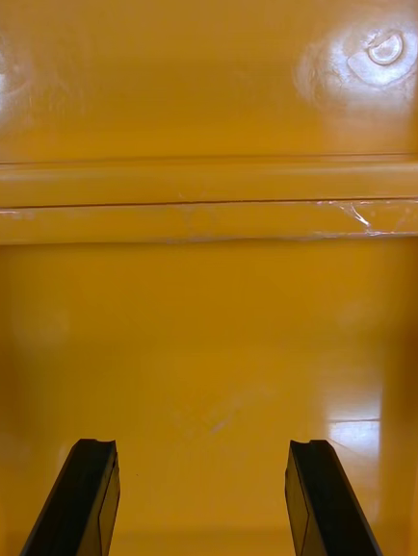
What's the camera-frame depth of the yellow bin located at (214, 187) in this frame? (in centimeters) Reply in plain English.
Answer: Along the camera's viewing axis, the yellow bin located at (214, 187) is 15.7 cm out.
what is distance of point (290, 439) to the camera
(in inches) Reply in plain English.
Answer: The range from the camera to point (290, 439) is 10.4 in.
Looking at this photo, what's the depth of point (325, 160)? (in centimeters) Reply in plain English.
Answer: Point (325, 160) sits 21.5 cm from the camera.
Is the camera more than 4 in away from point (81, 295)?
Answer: Yep
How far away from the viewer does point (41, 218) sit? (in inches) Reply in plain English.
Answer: The distance between the lens and point (41, 218) is 6.3 in.
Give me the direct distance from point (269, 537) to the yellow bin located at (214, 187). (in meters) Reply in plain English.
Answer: The straight-line distance between point (269, 537) and the yellow bin located at (214, 187) is 0.269 m.
